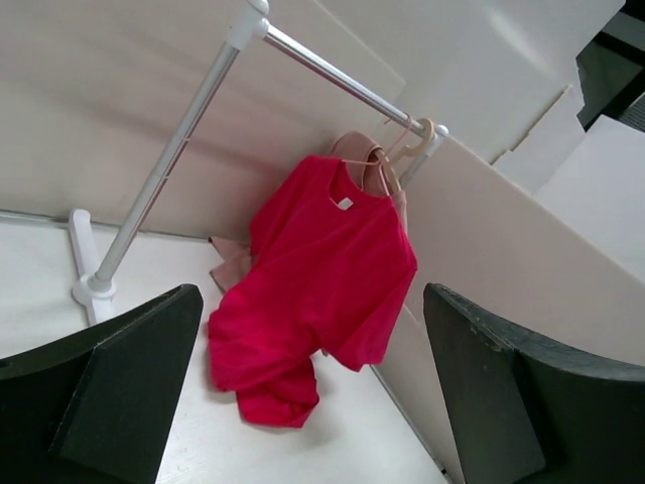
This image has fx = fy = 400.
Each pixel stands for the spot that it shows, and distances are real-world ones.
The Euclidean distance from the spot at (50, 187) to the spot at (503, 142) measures 1.443 metres.
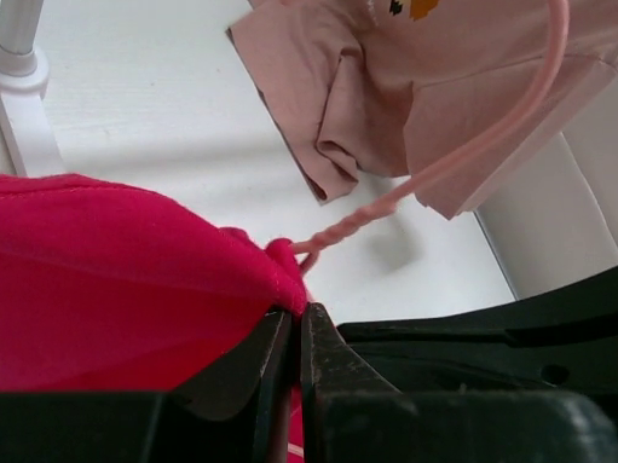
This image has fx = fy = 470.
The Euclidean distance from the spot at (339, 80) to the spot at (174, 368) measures 0.520 metres.
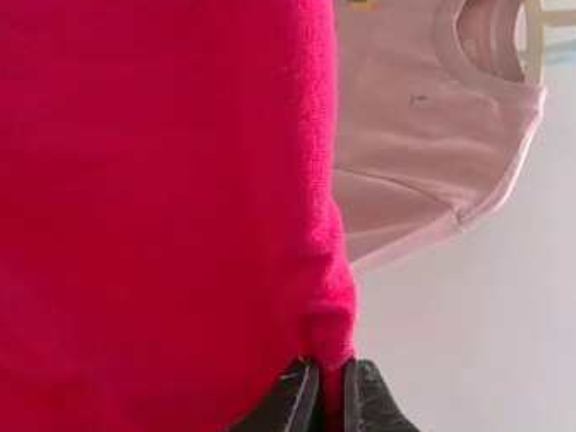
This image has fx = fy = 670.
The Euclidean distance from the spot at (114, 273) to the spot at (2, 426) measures 0.047 metres.
